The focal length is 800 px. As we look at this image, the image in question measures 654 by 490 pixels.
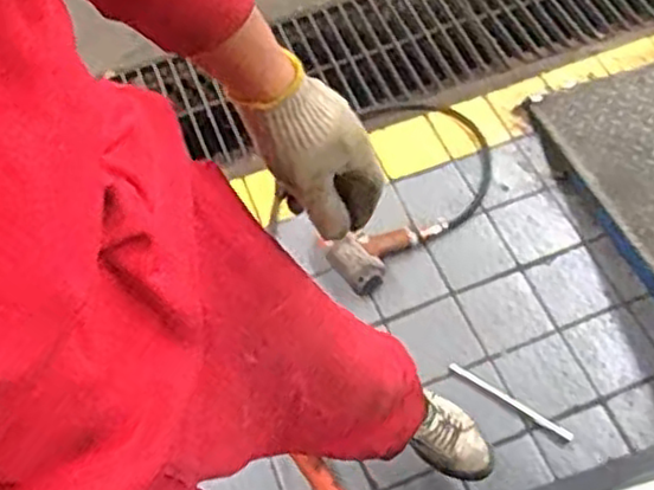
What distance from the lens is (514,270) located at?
5.342 ft

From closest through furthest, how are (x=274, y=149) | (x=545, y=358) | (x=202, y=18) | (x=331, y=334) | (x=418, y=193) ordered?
1. (x=202, y=18)
2. (x=274, y=149)
3. (x=331, y=334)
4. (x=545, y=358)
5. (x=418, y=193)

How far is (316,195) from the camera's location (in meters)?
0.610

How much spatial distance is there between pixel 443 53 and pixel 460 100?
0.171 m

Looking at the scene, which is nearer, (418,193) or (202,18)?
(202,18)

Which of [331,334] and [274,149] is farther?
[331,334]

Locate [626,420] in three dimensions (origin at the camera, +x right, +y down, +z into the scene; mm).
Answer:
(544, 320, 1451)

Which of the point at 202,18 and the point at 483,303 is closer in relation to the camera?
the point at 202,18

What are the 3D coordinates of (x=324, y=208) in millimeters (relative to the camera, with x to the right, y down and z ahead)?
(-2, -28, 621)

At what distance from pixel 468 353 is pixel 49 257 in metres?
1.298

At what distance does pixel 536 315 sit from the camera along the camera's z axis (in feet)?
5.168

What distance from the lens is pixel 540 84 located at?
1.911 meters

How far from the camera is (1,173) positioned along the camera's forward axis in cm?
30.1

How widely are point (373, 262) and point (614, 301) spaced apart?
48.2 centimetres

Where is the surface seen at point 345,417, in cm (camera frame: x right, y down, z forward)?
(2.1, 19.2, 89.5)

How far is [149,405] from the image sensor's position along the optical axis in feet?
1.427

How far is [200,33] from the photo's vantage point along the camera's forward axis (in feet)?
1.622

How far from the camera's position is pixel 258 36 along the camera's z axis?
542 mm

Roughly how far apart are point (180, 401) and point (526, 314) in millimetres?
1229

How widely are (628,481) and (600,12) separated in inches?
65.88

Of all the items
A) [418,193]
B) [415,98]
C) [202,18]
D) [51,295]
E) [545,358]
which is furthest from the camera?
[415,98]

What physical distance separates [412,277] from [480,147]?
38.9 cm

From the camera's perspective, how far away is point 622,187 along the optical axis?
1.636 m
